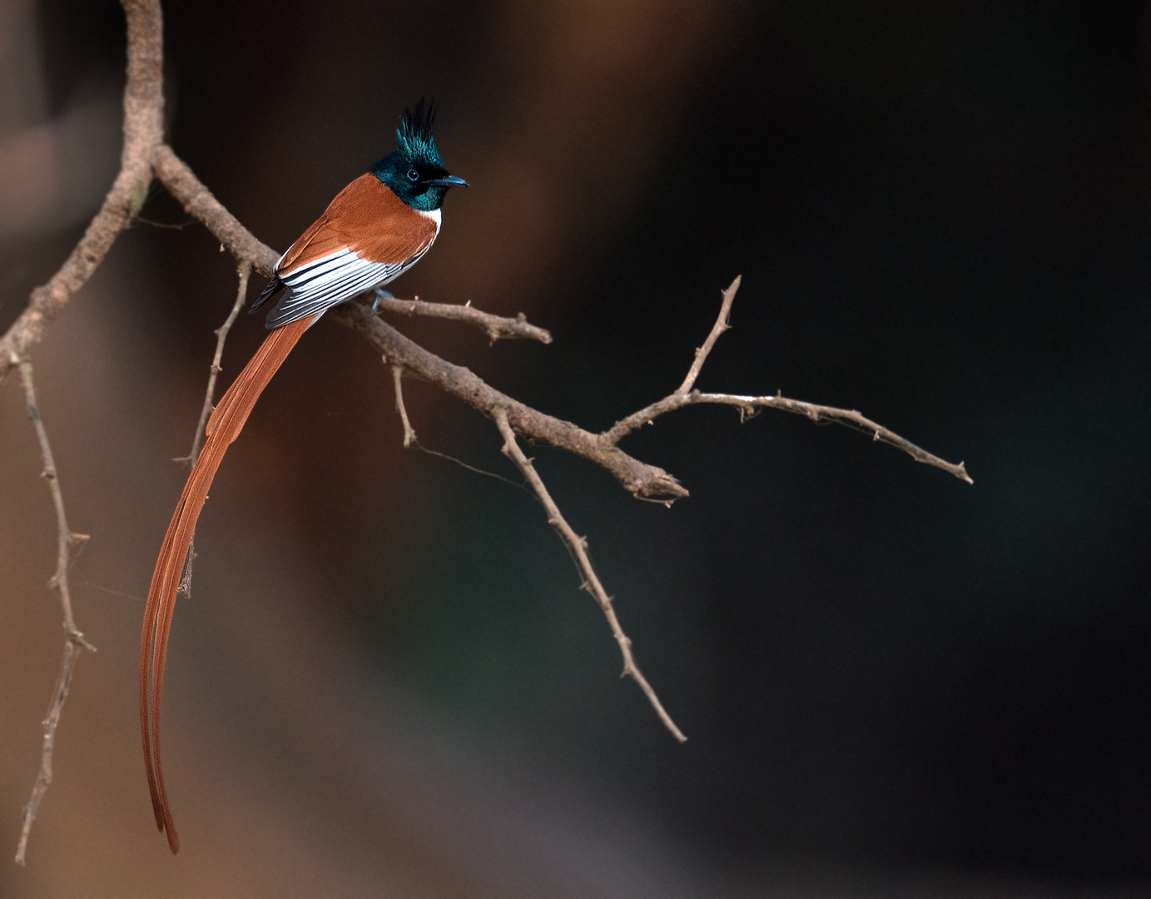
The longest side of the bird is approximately 37.0 centimetres.
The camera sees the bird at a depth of 50.9 centimetres.
